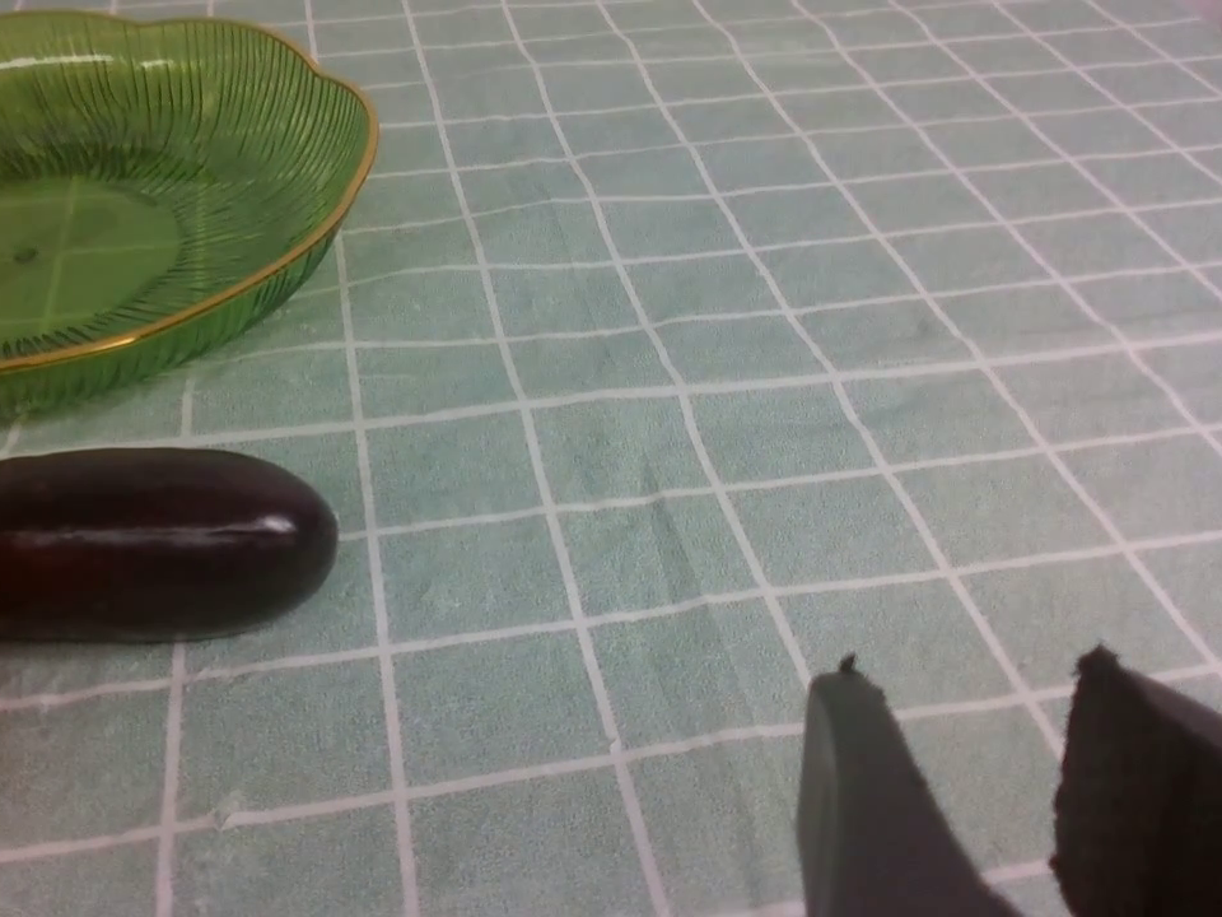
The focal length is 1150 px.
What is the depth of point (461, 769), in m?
0.25
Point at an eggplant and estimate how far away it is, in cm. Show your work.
Position in the image: (119, 545)
Opposite edges: (44, 455), (44, 639)
Span in the image = 639 - 455 = 184 px
True span ~ 4.3 cm
Distance from the camera = focal length * true span / span in the image = 1150 * 4.3 / 184 = 26.9 cm
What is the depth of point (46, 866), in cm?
23.7
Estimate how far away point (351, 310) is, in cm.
38.5
